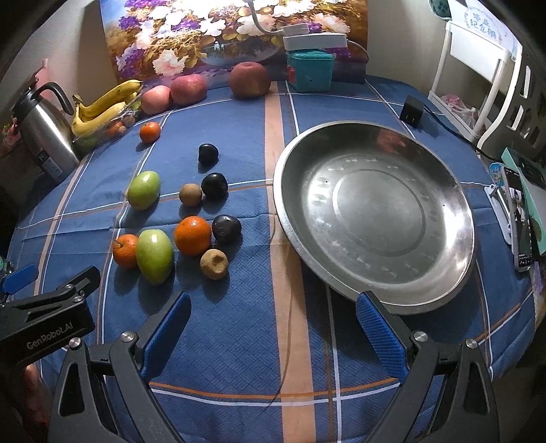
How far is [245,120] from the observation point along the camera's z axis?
0.29m

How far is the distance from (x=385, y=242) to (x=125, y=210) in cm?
31.1

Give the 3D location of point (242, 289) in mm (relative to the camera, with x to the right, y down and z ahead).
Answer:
(-25, 48, 175)

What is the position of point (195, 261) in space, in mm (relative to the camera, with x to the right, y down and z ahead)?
(-73, 26, 189)

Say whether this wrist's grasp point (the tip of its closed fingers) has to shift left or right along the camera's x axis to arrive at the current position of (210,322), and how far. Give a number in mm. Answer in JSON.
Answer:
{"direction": "left", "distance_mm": 53}

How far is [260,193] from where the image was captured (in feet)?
0.72

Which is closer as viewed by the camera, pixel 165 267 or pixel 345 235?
pixel 165 267

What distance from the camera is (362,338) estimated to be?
14.6 centimetres

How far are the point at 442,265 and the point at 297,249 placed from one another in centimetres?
15.9

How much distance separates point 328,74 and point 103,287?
48.8 centimetres

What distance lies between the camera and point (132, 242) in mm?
178

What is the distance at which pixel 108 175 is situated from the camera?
26.9cm

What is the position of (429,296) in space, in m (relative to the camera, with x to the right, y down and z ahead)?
(0.134, 0.053, 0.135)

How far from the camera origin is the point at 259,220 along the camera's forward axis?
204mm

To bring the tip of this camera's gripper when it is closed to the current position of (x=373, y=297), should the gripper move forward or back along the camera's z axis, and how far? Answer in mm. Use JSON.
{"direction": "back", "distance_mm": 33}

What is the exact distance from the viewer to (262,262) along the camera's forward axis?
185 millimetres

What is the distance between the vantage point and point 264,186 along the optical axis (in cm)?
22.3

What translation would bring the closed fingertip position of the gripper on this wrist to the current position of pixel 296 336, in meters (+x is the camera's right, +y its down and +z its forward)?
(0.018, 0.046, 0.024)

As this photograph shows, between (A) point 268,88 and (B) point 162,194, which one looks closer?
(B) point 162,194

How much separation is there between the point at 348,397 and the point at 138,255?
220 millimetres

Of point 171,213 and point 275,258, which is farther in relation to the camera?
point 171,213

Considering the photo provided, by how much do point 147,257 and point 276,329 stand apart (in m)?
0.13

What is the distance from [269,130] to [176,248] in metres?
0.20

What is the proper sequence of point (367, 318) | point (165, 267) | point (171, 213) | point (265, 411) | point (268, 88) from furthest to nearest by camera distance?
1. point (268, 88)
2. point (171, 213)
3. point (165, 267)
4. point (265, 411)
5. point (367, 318)

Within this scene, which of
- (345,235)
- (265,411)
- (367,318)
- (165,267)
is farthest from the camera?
(345,235)

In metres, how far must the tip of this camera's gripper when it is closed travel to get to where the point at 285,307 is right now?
0.04

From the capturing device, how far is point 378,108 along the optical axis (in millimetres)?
302
